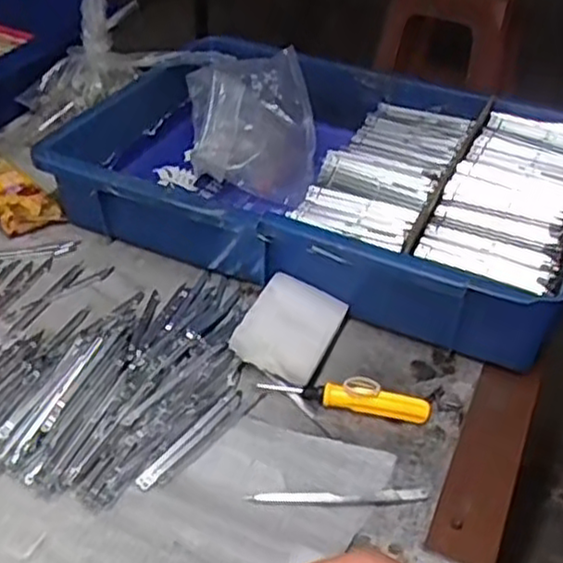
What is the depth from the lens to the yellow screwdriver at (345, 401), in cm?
48.6
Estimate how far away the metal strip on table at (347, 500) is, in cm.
43.1
